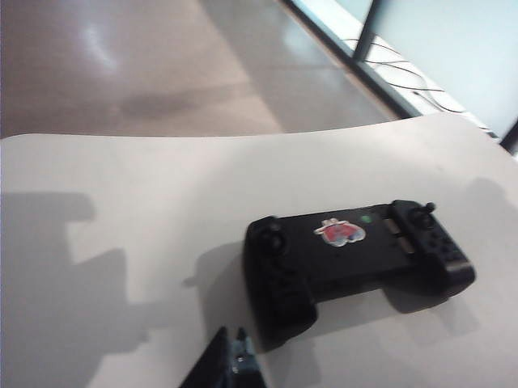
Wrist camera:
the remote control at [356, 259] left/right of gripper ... right
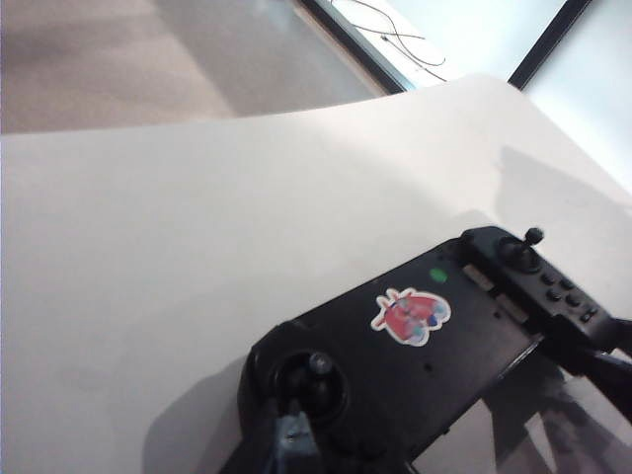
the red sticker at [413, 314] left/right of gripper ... right
